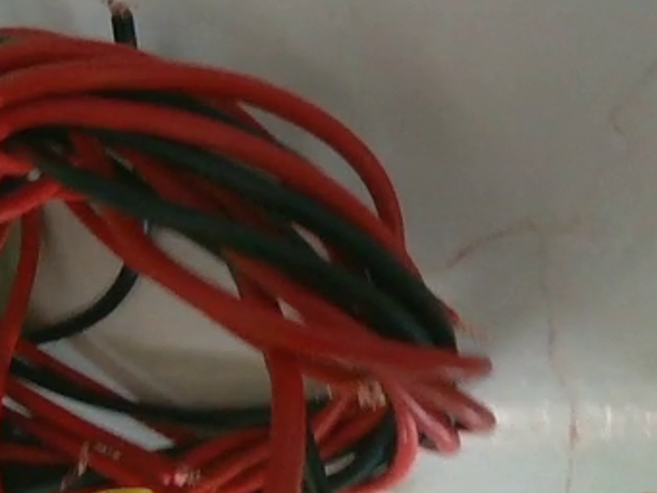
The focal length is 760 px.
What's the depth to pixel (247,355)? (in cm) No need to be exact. Pixel (247,355) sits about 14 cm away.
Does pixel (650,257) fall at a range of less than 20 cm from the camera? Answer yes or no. Yes
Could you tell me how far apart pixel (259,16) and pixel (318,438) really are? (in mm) 68 mm or so.
